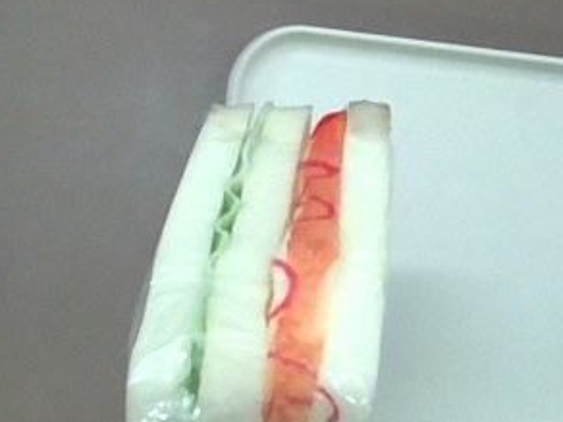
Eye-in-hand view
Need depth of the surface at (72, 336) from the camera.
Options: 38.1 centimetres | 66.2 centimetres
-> 38.1 centimetres
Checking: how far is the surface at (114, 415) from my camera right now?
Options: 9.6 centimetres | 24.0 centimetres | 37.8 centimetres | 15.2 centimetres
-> 37.8 centimetres
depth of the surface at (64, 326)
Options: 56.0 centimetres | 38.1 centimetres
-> 38.1 centimetres
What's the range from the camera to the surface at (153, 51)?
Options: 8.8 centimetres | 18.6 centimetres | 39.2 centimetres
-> 39.2 centimetres
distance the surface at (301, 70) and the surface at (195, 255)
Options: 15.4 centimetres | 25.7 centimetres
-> 25.7 centimetres
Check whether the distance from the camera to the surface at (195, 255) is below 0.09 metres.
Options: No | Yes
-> No
